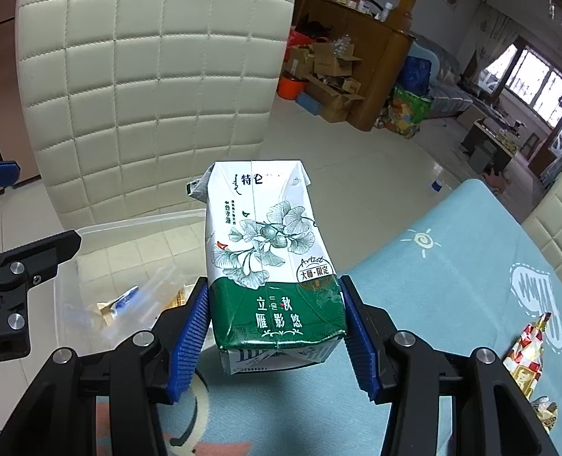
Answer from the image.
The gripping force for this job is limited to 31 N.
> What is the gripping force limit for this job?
31 N
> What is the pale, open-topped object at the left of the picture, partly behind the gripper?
A clear plastic bin
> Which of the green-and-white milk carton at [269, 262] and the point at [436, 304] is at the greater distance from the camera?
point at [436, 304]
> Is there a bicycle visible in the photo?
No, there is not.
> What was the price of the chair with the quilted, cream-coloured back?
The photo cannot show that.
